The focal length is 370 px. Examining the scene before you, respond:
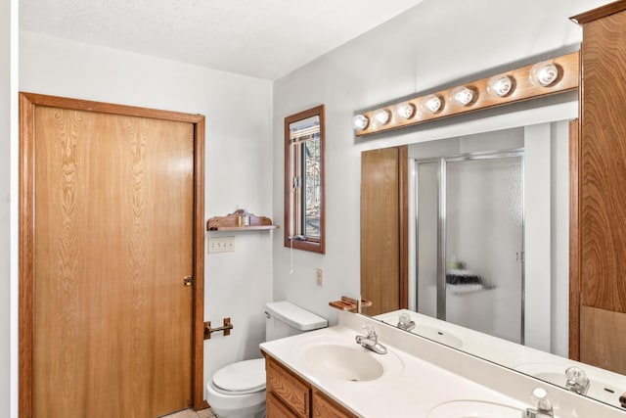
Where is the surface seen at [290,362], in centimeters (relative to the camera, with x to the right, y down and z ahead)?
(-9, 63, 151)

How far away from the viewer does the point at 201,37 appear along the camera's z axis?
2006 mm

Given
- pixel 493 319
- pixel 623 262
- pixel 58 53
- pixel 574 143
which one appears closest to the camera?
pixel 623 262

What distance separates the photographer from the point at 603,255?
99 centimetres

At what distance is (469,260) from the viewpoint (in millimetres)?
1452

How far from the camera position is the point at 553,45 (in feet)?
4.02

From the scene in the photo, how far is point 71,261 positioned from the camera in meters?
2.04

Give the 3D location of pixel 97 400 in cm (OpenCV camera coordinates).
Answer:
(-125, 111, 213)

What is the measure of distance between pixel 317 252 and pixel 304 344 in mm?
673

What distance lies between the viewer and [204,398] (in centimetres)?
242

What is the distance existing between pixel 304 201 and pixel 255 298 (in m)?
0.82

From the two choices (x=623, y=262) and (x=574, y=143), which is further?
(x=574, y=143)

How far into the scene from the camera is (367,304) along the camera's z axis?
1892 millimetres

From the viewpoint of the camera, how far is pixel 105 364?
7.04ft

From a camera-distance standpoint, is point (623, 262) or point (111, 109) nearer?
point (623, 262)

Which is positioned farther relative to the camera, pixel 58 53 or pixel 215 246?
pixel 215 246

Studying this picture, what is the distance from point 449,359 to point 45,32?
8.17ft

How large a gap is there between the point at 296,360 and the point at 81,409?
146cm

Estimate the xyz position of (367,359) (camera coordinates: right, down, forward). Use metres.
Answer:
(0.24, 0.65, 1.60)

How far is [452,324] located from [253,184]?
1640 millimetres

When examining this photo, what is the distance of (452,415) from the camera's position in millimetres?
1131

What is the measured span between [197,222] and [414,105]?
59.8 inches

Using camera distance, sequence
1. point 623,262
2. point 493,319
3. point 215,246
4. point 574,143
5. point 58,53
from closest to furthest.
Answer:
point 623,262
point 574,143
point 493,319
point 58,53
point 215,246
